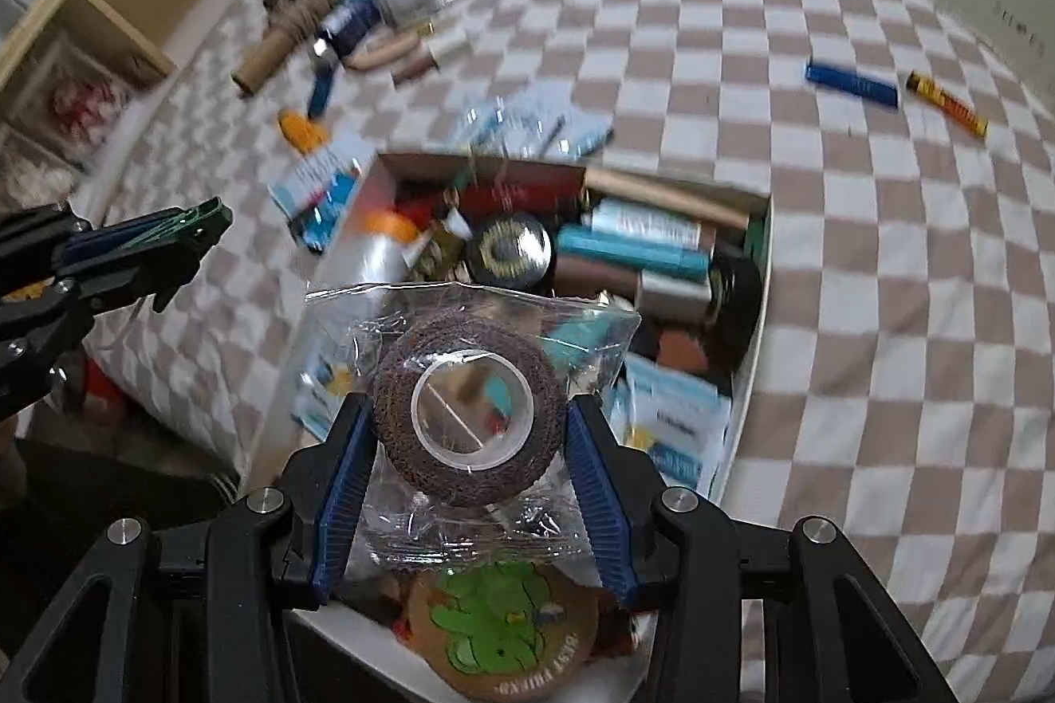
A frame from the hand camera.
For a two-finger grasp, how wide is the brown tape roll @ x=447, y=331? [centimetres] Answer in JSON.

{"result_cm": 4.8}

From where this photo was taken, how far away is the brown tape roll @ x=447, y=331? [centimetres] Answer in JSON.

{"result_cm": 12.1}

